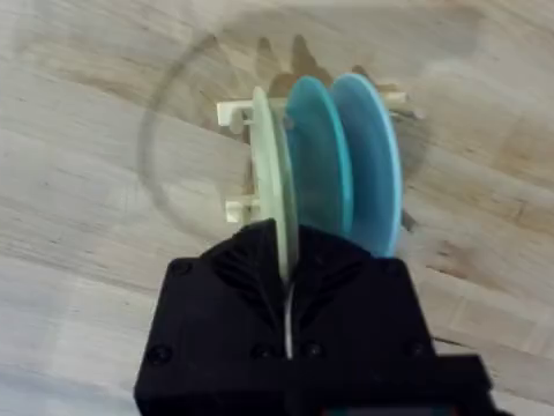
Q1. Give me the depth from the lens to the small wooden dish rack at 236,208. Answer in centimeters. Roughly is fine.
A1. Approx. 29 centimeters

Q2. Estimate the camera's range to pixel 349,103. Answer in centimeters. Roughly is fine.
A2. Approx. 22 centimeters

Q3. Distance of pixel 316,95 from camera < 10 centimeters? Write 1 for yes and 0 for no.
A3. 0

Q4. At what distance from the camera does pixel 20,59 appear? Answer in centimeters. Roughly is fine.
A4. Approx. 27 centimeters

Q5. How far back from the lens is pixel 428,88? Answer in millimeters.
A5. Approx. 293 millimeters

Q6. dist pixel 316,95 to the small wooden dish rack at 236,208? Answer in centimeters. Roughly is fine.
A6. Approx. 11 centimeters

